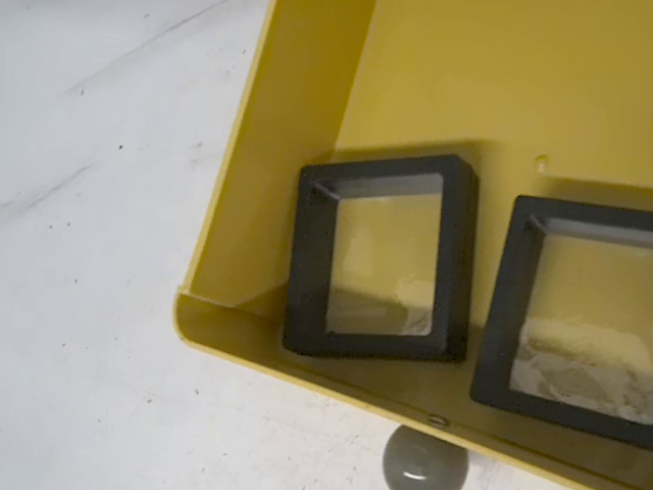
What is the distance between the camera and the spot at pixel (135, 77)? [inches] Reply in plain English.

It's 15.7 inches away.

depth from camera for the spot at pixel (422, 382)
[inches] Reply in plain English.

About 10.1 inches from the camera.

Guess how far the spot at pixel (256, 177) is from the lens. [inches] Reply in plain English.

It's roughly 10.9 inches from the lens.

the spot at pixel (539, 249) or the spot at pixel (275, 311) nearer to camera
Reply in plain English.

The spot at pixel (539, 249).

